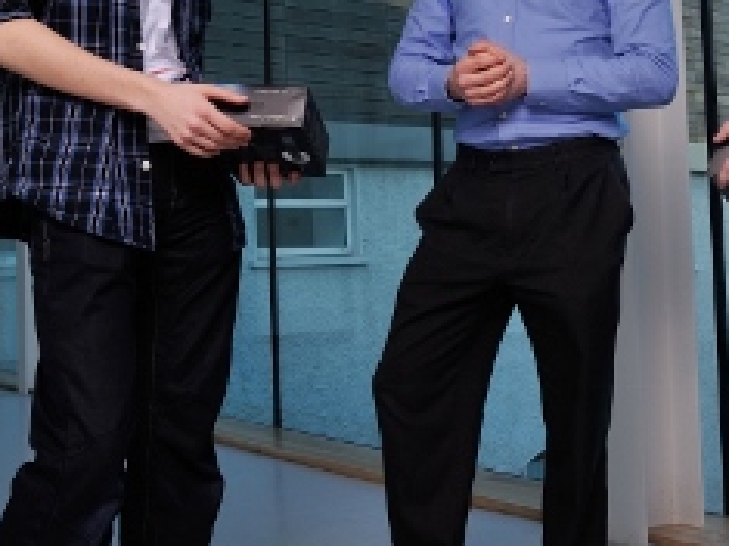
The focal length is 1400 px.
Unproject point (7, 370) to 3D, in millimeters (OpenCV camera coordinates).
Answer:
(-2443, 659, 10053)

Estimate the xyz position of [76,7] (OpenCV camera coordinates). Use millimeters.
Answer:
(-373, -347, 1848)

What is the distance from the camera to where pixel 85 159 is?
1.81 m

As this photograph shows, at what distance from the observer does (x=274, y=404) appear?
615 cm

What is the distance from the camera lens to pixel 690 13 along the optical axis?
143 inches

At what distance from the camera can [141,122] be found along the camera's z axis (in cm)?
185

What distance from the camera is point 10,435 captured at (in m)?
6.37

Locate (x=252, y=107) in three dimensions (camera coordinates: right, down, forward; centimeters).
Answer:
(-14, -21, 179)

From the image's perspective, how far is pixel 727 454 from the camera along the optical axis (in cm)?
365

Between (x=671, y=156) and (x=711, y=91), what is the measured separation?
1.29 feet

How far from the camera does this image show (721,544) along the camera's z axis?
3.16 metres

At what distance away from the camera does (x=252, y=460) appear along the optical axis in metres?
5.18

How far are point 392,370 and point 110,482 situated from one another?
26.5 inches

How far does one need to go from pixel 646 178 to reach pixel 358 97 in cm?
224

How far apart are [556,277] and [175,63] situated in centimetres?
71

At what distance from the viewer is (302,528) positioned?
3.76 metres
